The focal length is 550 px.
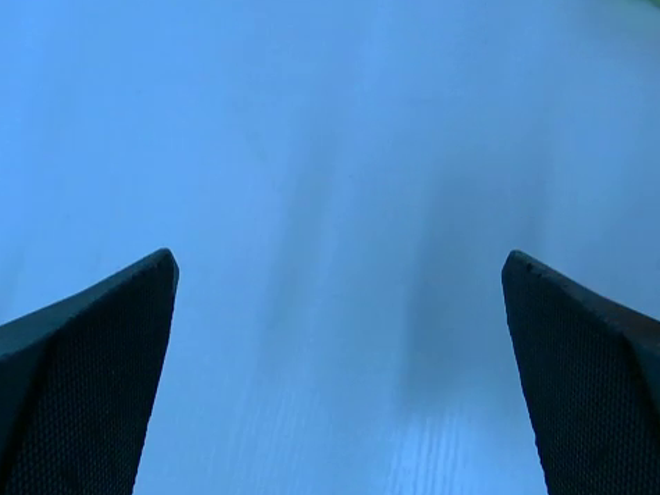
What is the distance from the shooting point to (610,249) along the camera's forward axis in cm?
30.9

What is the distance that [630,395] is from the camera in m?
0.085

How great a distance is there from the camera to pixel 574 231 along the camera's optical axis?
319mm

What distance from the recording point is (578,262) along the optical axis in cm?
31.3

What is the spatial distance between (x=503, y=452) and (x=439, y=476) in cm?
3.8

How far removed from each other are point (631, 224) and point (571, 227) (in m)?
0.033

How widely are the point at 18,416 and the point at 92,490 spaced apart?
0.093 ft

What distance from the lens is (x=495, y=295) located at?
323mm

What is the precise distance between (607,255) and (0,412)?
0.315 meters

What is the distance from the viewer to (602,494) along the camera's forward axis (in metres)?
0.092

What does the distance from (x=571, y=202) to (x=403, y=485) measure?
7.72 inches

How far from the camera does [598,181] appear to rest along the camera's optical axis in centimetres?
32.4

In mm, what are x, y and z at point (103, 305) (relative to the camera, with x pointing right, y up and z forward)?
(-42, -10, 99)

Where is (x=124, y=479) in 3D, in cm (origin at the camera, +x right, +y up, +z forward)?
(-4.1, -4.6, 10.7)

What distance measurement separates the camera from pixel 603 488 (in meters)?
0.092

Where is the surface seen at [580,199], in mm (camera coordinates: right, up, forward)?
(152, 30, 324)

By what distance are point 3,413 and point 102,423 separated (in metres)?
0.029

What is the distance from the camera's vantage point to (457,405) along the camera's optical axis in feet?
1.020
